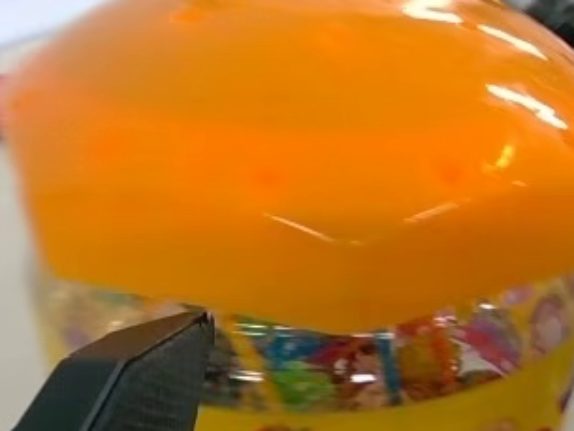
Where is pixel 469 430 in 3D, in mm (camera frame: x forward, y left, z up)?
(113, -29, -34)

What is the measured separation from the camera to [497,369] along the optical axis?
110 millimetres

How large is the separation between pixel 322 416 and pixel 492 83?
0.06 m

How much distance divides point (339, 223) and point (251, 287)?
0.049 feet

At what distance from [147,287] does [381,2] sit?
59mm

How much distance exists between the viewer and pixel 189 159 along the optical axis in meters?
0.10

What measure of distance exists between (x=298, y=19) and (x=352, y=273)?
4.2 centimetres

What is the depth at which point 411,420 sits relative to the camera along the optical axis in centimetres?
10.9

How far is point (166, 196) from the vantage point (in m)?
0.10

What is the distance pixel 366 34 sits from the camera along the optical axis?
4.43 inches

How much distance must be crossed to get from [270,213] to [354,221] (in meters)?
0.01

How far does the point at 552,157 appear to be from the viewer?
0.10m

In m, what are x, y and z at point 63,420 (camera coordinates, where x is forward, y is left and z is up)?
(0.068, 0.020, -0.018)

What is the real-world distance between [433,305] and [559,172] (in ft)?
0.09

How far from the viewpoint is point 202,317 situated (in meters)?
0.10

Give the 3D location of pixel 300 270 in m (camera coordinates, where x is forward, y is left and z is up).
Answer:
(0.096, -0.002, -0.007)

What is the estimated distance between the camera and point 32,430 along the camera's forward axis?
0.07 metres

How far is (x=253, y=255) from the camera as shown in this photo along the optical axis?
9.6cm
